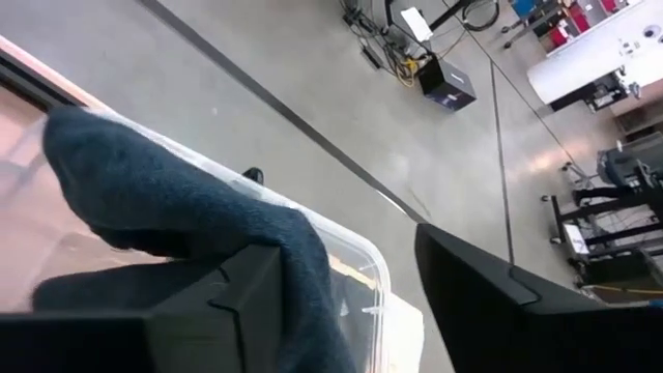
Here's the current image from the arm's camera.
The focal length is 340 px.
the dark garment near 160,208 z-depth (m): 0.098
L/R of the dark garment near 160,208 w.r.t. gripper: left
